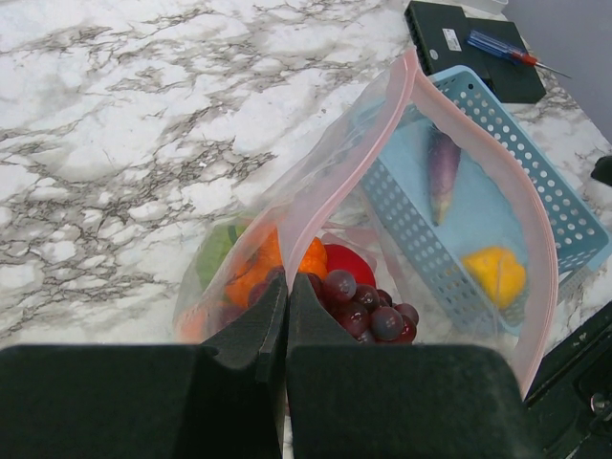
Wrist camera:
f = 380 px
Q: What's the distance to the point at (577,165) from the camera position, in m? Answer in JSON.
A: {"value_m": 0.599}
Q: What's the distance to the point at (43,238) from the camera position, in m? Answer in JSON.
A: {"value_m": 0.376}
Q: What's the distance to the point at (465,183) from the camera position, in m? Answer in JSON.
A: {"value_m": 0.510}
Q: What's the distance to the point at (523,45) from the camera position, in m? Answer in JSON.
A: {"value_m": 0.640}
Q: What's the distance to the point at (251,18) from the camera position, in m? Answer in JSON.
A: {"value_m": 0.550}
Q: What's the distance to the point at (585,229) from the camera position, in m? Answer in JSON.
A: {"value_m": 0.461}
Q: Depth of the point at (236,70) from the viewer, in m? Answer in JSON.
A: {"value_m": 0.509}
